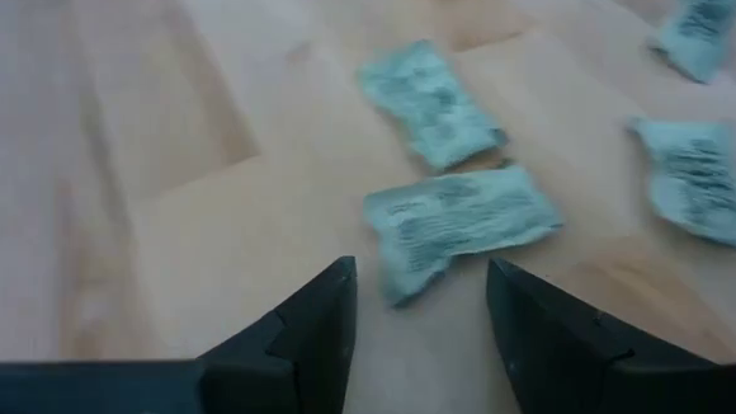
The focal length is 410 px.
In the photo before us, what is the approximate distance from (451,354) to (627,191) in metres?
0.079

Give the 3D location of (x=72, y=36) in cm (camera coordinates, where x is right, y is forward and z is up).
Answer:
(-11.8, 16.9, 6.9)

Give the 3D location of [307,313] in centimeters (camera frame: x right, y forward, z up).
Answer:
(-1.1, 7.4, -1.9)

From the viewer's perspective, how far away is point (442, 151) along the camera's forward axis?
0.429 ft

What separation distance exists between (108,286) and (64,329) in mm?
13

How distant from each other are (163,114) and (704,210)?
0.578 ft

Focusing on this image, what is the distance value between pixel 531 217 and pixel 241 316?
0.272ft

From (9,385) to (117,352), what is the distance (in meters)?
0.074

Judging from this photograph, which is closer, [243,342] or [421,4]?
[243,342]

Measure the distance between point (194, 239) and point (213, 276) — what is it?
14 mm

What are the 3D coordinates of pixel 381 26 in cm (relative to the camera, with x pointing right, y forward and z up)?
(0.6, 17.3, 7.7)

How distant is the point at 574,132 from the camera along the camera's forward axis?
0.459 feet

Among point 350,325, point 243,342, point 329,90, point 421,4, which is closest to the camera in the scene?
point 243,342

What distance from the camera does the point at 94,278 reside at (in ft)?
0.368

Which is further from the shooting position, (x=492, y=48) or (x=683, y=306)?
(x=492, y=48)

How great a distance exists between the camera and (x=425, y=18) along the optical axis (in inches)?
6.92

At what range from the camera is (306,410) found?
0.206ft

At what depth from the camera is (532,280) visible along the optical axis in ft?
0.291

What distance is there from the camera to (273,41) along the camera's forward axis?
0.167 m

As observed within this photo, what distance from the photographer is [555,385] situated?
0.235 ft

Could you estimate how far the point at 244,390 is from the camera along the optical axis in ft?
0.137

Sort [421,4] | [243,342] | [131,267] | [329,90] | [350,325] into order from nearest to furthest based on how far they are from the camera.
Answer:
[243,342], [350,325], [131,267], [329,90], [421,4]

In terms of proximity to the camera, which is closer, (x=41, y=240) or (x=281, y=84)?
(x=41, y=240)
